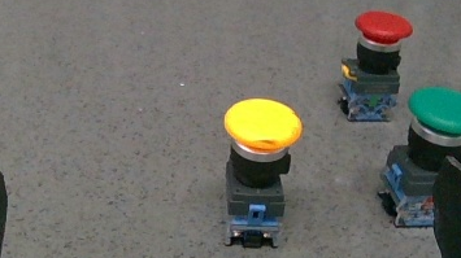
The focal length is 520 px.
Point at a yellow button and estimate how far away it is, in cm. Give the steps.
Location: (262, 125)
Endpoints: (225, 125), (301, 125)
Size in the image = 301 - 225 = 76 px
Real size ~ 3.8 cm
Distance from the camera = focal length * real size / size in the image = 520 * 3.8 / 76 = 26.0 cm
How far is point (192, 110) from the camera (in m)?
0.40
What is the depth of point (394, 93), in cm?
37.8
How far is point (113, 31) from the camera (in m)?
0.53
